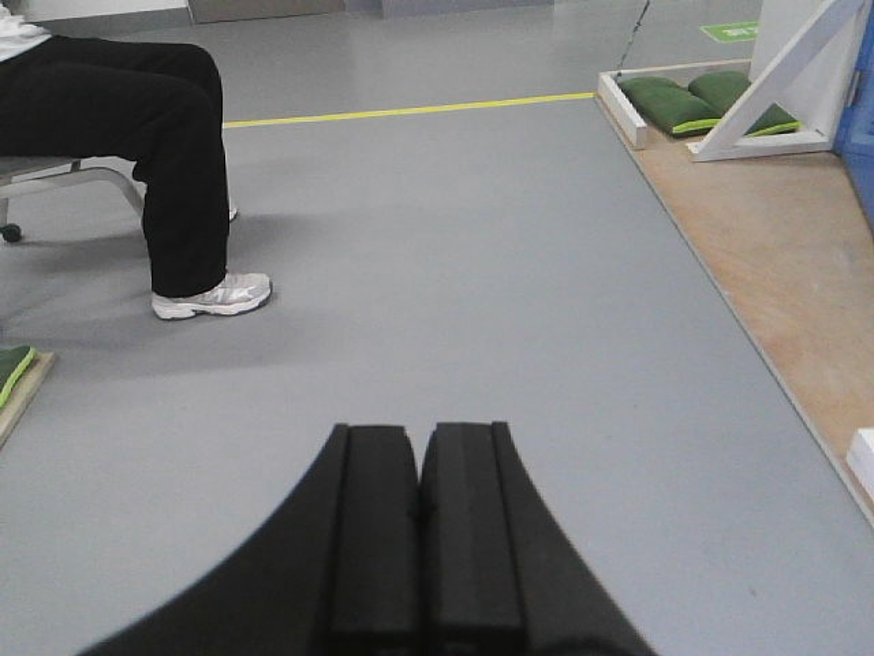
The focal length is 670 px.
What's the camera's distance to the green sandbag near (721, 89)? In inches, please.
91.9in
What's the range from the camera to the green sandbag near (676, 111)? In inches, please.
87.2in
